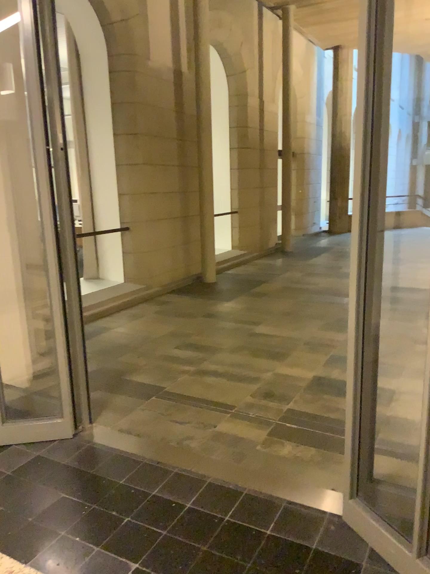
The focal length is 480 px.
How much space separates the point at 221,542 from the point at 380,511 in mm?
734

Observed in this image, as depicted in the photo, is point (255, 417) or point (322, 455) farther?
point (255, 417)

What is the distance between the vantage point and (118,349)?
436cm

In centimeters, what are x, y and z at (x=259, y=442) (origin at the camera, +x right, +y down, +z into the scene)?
(27, 93, 276)

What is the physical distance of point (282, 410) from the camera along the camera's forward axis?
313cm

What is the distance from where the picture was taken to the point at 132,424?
2.99 meters

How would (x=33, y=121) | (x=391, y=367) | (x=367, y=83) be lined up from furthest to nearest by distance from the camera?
(x=391, y=367)
(x=33, y=121)
(x=367, y=83)

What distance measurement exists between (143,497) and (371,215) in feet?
5.48

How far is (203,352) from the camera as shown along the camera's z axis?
13.9ft

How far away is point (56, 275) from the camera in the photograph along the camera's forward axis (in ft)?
8.71

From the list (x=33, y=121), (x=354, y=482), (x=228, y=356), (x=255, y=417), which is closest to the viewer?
(x=354, y=482)

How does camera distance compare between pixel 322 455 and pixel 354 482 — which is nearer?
pixel 354 482

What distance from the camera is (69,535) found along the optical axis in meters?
2.06

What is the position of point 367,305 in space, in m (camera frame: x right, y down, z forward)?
(0.60, 0.09, 1.86)

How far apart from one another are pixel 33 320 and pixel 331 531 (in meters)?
2.65

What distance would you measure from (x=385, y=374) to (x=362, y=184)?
93.4 inches

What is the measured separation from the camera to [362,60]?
168 centimetres

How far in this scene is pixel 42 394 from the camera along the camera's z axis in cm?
339

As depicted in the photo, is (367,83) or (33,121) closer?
(367,83)

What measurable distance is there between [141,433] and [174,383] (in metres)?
0.74

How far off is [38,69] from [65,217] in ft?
2.52

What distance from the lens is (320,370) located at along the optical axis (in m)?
3.78

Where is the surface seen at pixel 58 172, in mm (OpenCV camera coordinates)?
(-848, -587, 2586)
